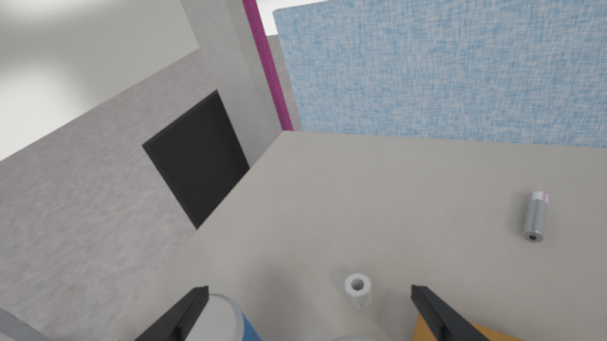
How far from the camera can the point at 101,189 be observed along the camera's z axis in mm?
2413

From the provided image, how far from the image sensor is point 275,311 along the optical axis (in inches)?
13.36

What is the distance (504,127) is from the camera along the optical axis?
54.3 cm

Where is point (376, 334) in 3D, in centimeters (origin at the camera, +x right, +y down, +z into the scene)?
(6.9, 15.7, 29.7)

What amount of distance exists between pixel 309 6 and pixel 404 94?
0.773 ft

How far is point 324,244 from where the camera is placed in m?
0.395

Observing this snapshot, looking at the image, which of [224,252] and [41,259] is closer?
[224,252]

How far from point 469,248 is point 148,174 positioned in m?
2.511

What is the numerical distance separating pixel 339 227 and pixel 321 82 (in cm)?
34.9

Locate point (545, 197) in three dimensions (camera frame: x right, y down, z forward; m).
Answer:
(0.277, 0.031, 0.355)

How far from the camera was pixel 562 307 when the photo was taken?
27.9 cm

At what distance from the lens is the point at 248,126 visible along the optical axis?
1.503 meters

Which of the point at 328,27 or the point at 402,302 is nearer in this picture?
the point at 402,302

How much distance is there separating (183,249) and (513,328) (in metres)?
0.397

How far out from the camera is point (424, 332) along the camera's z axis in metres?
0.258

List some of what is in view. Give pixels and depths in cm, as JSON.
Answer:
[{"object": "gear", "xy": [360, 296], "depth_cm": 30.8}, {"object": "battery", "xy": [536, 217], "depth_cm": 33.6}]

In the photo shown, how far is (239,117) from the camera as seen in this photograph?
149.1 cm

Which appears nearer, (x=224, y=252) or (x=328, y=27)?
(x=224, y=252)
